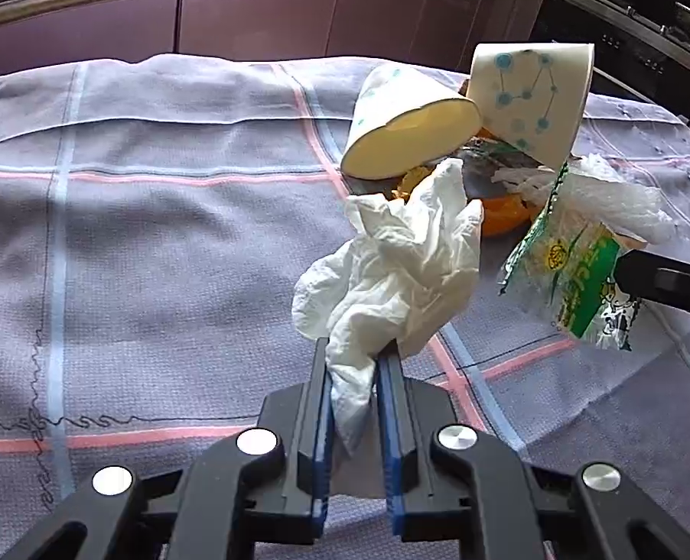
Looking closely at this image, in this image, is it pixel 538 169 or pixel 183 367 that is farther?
pixel 538 169

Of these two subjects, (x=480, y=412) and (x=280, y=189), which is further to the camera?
(x=280, y=189)

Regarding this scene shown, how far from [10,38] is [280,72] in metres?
0.336

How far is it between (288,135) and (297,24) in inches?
21.31

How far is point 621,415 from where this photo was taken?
204mm

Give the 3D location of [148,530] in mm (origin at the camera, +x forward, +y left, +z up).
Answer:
(67, 33, -44)

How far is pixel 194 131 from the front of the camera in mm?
280

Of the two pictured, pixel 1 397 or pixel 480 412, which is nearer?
pixel 1 397

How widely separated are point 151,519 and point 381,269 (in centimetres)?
8.5

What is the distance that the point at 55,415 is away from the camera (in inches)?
5.52

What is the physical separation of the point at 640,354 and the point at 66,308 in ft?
0.981

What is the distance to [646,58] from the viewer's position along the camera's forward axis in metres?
1.242

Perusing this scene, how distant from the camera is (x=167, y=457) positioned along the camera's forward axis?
14.6cm

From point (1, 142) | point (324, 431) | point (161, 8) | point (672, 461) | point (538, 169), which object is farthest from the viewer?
point (161, 8)

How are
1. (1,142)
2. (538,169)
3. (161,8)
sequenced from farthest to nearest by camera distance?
(161,8) → (538,169) → (1,142)

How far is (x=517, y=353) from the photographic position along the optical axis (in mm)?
220

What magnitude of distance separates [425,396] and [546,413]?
131mm

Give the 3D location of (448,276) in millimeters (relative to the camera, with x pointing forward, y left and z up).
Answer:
(129, -29, 1)

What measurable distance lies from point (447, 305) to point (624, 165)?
39.8 centimetres

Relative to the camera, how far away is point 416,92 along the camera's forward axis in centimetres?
27.2

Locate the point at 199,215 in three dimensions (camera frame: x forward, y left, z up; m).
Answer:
(0.233, 0.075, 0.032)

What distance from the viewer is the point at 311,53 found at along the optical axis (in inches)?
31.43

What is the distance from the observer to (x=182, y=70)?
0.315 metres
